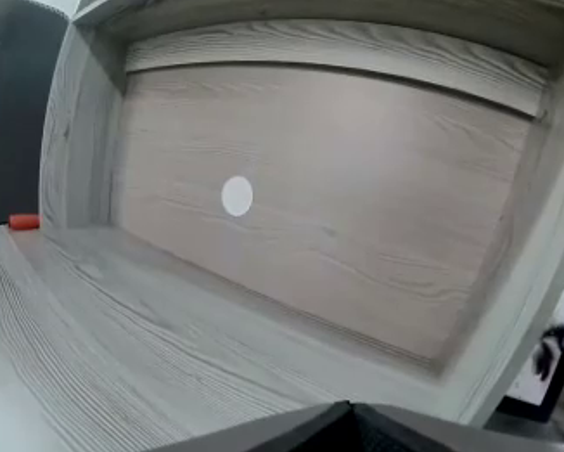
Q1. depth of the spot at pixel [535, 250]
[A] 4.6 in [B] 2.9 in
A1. A

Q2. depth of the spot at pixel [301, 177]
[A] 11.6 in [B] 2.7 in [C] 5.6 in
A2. A

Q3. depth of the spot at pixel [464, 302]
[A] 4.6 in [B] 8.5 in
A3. B

